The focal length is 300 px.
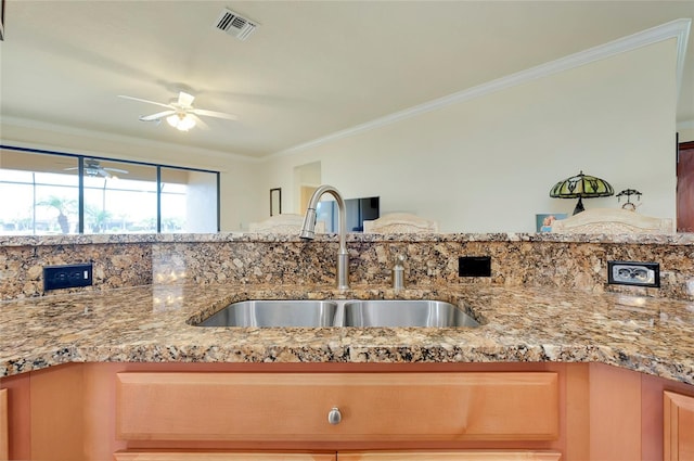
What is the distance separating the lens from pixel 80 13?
2.10 m

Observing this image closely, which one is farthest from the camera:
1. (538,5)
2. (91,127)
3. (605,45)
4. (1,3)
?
(91,127)

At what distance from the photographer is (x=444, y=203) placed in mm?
3533

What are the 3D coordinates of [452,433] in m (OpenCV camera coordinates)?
(0.19, 0.37, 0.55)

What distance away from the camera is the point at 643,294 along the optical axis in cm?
93

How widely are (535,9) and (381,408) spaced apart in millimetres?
2677

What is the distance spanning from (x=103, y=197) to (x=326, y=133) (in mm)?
3720

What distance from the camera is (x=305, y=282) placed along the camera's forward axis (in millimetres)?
1146

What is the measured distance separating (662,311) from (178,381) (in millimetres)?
1119

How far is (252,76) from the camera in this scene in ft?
9.86

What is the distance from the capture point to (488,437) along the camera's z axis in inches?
21.7

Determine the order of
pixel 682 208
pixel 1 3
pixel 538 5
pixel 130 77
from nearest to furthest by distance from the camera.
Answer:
pixel 1 3 < pixel 538 5 < pixel 130 77 < pixel 682 208

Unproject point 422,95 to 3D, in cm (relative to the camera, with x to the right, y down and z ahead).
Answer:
(85, -152, 344)

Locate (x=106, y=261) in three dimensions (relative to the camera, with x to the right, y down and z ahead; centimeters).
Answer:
(-84, 11, 107)

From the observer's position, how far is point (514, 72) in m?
2.88

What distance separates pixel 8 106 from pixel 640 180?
6543mm

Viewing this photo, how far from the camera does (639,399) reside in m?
0.53

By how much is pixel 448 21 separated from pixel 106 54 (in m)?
2.80

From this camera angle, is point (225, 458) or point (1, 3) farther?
point (1, 3)

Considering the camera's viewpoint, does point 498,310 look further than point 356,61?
No

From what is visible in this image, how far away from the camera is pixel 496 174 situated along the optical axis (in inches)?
122

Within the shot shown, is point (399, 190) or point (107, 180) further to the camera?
point (107, 180)

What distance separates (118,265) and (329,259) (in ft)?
2.47
